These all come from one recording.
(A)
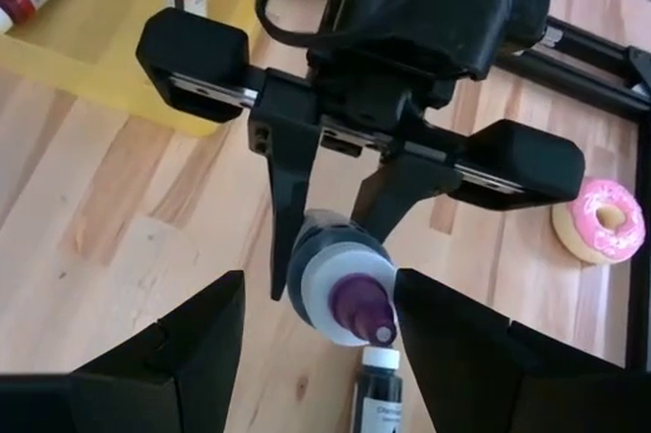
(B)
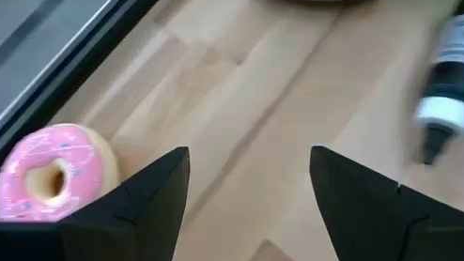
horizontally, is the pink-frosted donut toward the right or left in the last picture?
left

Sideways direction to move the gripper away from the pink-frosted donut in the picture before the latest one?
left

